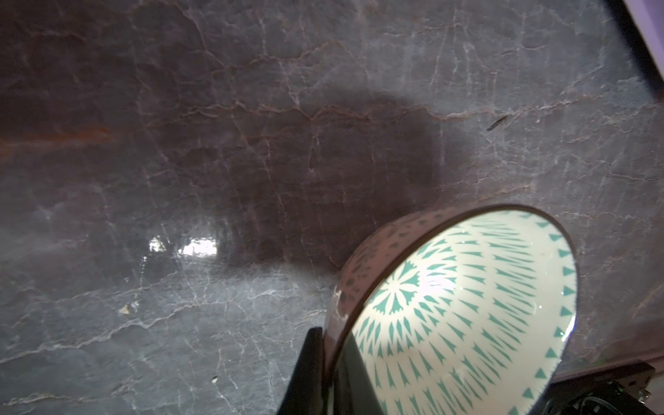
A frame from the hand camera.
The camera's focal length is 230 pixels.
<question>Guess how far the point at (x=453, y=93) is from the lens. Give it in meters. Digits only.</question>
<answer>0.129</answer>
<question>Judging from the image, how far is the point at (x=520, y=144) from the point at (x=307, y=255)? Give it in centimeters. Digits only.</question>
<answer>15.3</answer>
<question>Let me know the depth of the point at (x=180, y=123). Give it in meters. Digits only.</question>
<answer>0.099</answer>
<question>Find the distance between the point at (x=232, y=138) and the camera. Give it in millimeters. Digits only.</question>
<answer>106</answer>
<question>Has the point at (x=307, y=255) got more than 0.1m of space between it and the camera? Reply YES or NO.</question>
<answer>YES</answer>
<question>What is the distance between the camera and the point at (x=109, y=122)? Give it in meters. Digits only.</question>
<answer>0.093</answer>
